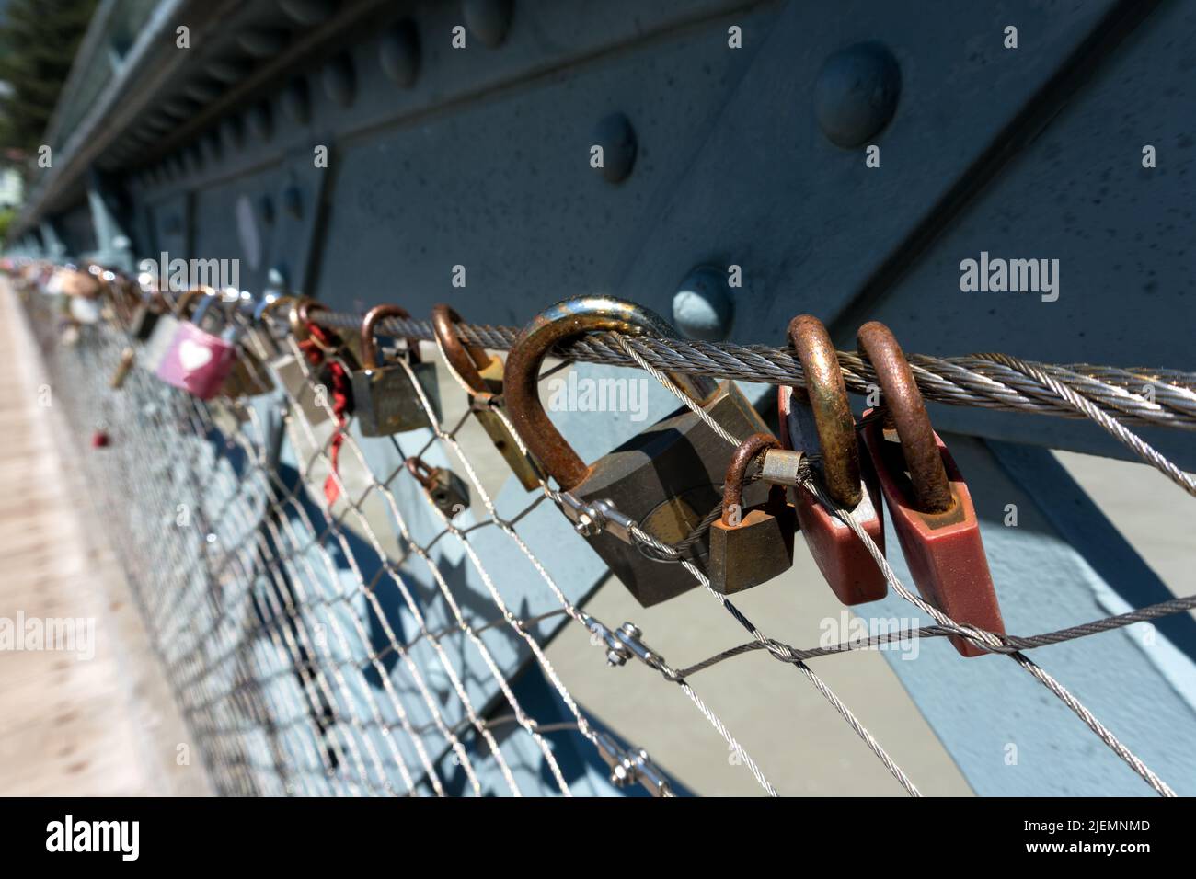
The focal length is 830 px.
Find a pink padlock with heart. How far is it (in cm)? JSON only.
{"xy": [198, 361], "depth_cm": 53.1}
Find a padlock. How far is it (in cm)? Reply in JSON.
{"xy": [925, 496], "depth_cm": 17.8}
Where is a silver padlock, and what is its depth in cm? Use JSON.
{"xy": [391, 384], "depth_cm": 36.8}
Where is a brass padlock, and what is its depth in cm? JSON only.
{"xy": [642, 462], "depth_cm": 23.6}
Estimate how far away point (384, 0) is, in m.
0.457
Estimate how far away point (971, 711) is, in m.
0.308
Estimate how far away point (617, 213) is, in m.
0.380
